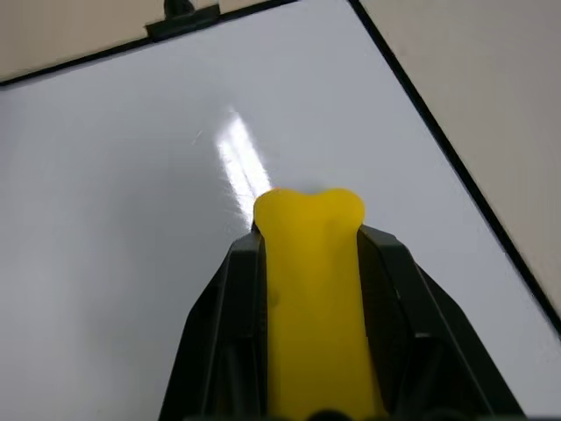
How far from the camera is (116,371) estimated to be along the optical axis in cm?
10.7

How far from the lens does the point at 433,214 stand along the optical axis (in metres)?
0.121

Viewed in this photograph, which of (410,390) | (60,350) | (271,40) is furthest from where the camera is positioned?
(271,40)

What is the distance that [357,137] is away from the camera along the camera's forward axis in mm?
133

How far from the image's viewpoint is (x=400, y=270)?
7.1 cm

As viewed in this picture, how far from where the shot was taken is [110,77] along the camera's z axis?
0.139m

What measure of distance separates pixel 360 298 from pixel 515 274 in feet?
0.215

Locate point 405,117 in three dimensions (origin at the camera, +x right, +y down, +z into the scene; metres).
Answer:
(0.051, -0.036, 0.134)

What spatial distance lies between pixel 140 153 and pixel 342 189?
7.8 centimetres

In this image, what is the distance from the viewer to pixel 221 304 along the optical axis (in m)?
0.065

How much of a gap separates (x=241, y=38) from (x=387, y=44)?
63mm

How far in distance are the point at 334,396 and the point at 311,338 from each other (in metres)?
0.013

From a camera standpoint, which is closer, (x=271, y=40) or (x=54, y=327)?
(x=54, y=327)

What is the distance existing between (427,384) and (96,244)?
0.109 meters

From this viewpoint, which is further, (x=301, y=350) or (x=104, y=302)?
(x=104, y=302)

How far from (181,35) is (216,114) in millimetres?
43

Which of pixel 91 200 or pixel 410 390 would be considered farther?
pixel 91 200

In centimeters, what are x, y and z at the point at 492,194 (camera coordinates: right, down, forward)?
(8.0, -0.6, 12.7)

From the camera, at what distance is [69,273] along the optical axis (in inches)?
4.60

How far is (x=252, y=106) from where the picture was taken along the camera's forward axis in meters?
0.137

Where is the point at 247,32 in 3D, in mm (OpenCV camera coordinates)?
(-12, -76, 147)

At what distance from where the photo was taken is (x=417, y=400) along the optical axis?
65mm

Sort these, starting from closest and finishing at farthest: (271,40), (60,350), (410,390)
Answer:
1. (410,390)
2. (60,350)
3. (271,40)
